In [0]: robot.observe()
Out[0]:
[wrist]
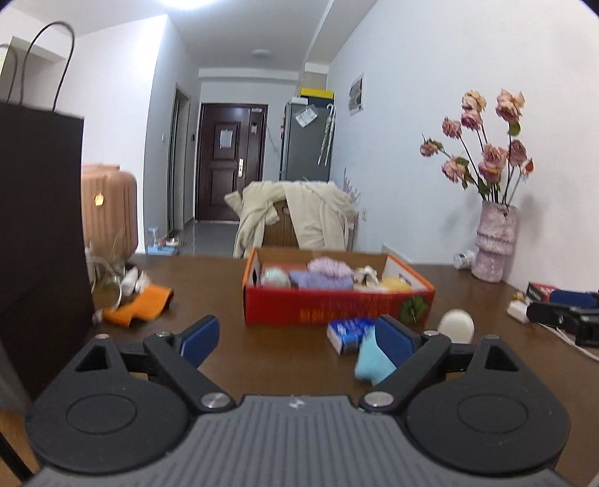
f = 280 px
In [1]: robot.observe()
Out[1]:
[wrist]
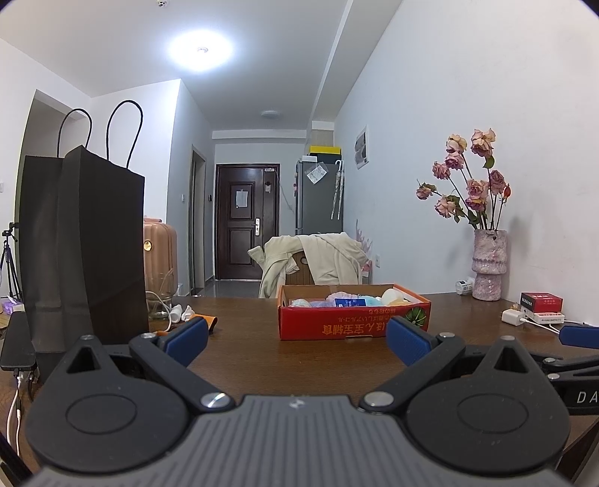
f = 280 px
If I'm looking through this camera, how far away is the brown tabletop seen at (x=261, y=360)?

45.2 cm

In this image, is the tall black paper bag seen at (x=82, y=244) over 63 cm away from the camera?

no

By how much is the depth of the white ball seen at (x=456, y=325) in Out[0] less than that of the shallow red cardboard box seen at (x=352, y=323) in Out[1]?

16.6 cm

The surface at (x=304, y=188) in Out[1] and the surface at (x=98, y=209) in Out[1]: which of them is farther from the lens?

the surface at (x=304, y=188) in Out[1]

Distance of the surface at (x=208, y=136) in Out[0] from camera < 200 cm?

no

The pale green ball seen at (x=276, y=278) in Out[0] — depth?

51.0 cm

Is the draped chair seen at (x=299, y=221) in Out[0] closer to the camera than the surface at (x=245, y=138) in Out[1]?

yes

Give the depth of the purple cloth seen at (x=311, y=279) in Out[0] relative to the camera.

51.8 cm

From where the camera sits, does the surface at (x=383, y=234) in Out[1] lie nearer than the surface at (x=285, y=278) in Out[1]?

no

